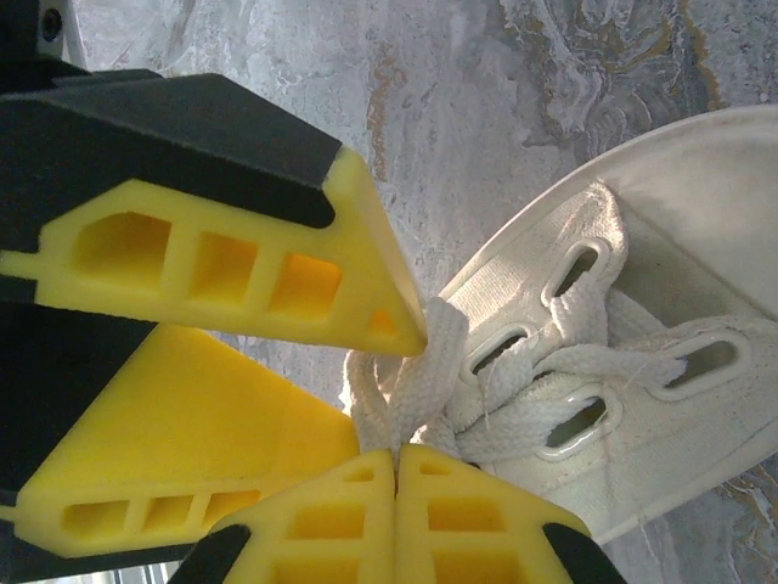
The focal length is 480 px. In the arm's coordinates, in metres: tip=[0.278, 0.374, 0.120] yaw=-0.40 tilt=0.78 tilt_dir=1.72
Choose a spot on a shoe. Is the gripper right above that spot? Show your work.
Shoe: pixel (603, 389)
Going straight down, the gripper lands at: (444, 455)
Gap right in the picture ≈ 0.037 m
Gap up in the picture ≈ 0.016 m
Picture right, in the arm's axes = (cos(yaw), sin(yaw)) = (cos(-0.40), sin(-0.40)) = (0.921, -0.389)
Picture up, in the arm's axes = (-sin(yaw), cos(yaw)) = (0.389, 0.921)
Move = gap right · picture right + gap up · picture up = 0.037 · (0.921, -0.389) + 0.016 · (0.389, 0.921) = (0.040, 0.000) m
New position = tip + move = (0.278, 0.374) + (0.040, 0.000) = (0.318, 0.374) m
Length of the move = √(0.040² + 0.000²) = 0.040 m
Lined up (within 0.02 m)? 0.040 ≥ 0.02, so no
